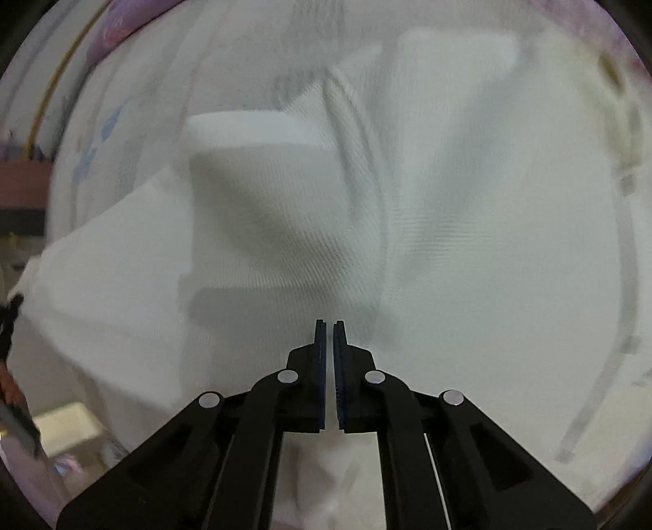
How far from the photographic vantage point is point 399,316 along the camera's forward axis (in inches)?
5.05

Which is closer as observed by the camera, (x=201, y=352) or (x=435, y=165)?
(x=435, y=165)

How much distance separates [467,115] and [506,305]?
0.363ft

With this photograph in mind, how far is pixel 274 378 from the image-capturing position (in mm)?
79

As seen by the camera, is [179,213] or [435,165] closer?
[435,165]

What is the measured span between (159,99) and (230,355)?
0.28 meters

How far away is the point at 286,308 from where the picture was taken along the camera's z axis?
0.14 m

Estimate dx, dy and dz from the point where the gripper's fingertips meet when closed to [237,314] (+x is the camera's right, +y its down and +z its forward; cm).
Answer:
(-5.4, -0.8, 1.9)

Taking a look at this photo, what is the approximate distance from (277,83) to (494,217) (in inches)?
6.66

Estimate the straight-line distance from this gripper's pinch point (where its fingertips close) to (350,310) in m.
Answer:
0.02

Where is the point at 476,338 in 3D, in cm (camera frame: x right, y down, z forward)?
(8.4, 3.9, 11.9)

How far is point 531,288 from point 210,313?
0.656 feet

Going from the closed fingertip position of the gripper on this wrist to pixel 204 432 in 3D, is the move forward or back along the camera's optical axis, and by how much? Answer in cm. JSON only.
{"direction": "back", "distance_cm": 7.5}

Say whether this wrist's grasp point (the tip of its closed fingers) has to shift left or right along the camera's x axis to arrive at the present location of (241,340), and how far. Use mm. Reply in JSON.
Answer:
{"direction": "left", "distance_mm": 53}

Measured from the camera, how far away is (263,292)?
0.14 m

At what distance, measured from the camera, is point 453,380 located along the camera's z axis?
12.4 centimetres

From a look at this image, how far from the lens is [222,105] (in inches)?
6.29

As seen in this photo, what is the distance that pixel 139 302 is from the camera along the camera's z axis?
6.87 inches

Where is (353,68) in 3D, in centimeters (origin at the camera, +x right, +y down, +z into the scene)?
(1.9, -13.1, 12.8)

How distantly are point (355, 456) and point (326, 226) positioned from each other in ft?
0.49

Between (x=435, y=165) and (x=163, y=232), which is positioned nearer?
(x=435, y=165)

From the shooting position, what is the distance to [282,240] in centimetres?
13.7

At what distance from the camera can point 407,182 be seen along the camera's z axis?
0.400 feet

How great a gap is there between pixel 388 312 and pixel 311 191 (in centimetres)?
7.6

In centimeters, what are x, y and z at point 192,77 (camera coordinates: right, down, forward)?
(-13.3, -19.4, 17.5)
